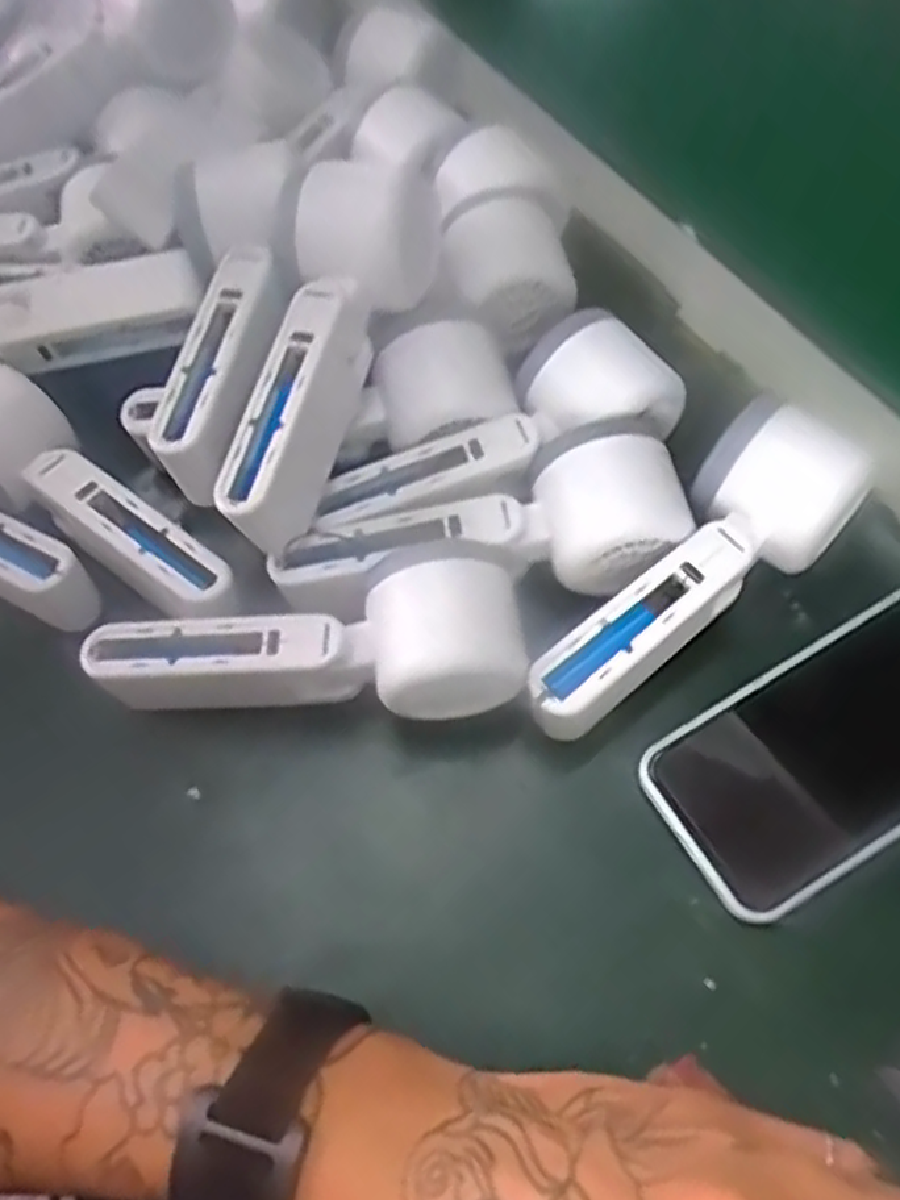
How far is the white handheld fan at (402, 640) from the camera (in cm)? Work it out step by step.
Endpoints: (84, 674), (515, 587)
Actual size ≈ 17.4 cm
Apparent size = √((515 - 84)² + (674 - 587)²) = 440 px
Focal length ≈ 920 px
Depth = focal length × actual size / apparent size = 920 × 17.4 / 440 = 36.4 cm
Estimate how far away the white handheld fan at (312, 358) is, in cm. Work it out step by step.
Endpoints: (385, 166), (275, 556)
Actual size ≈ 16.5 cm
Apparent size = √((385 - 275)² + (556 - 166)²) = 405 px
Depth = focal length × actual size / apparent size = 920 × 16.5 / 405 = 37.5 cm
